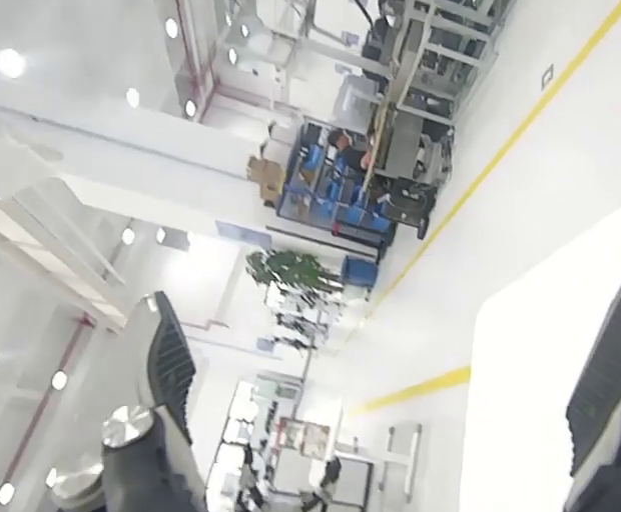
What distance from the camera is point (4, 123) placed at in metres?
4.944

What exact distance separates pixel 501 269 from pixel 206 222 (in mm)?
4152

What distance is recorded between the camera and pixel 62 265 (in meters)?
6.556

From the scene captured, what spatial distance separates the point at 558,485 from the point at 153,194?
5.506 metres

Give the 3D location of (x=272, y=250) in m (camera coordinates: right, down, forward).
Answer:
(-0.443, -0.070, 6.277)

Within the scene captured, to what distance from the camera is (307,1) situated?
4568mm

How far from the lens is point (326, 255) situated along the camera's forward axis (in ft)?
19.490

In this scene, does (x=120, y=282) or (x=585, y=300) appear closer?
(x=585, y=300)

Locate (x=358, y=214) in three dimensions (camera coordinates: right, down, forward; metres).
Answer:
(0.614, -0.490, 5.332)

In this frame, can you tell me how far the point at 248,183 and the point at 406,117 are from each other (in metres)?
2.131

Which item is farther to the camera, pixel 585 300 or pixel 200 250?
pixel 200 250

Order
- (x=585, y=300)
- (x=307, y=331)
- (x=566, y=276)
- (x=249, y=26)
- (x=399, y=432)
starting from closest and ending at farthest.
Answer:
1. (x=585, y=300)
2. (x=566, y=276)
3. (x=399, y=432)
4. (x=249, y=26)
5. (x=307, y=331)

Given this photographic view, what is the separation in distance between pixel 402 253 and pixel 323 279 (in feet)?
5.630

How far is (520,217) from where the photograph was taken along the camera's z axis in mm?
2338

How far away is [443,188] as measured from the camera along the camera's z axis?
410.0 centimetres

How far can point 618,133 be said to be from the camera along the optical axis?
1605mm

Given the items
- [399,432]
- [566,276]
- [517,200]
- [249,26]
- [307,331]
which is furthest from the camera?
[307,331]

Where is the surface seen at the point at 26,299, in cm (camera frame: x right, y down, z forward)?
(-380.2, 60.9, 694.2)

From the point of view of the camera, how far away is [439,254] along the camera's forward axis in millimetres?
3664

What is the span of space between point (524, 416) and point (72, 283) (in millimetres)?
7460

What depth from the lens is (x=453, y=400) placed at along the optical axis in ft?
8.504

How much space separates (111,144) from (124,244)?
2.679 metres

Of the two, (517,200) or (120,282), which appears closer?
(517,200)
